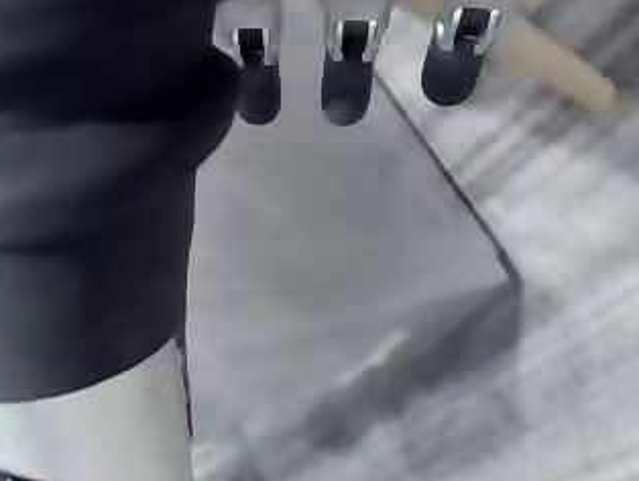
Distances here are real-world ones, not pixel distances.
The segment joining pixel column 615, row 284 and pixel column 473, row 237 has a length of 13.0 centimeters.
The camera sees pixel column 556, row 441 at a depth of 57.7 centimeters.
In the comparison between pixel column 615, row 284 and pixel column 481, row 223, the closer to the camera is pixel column 615, row 284.
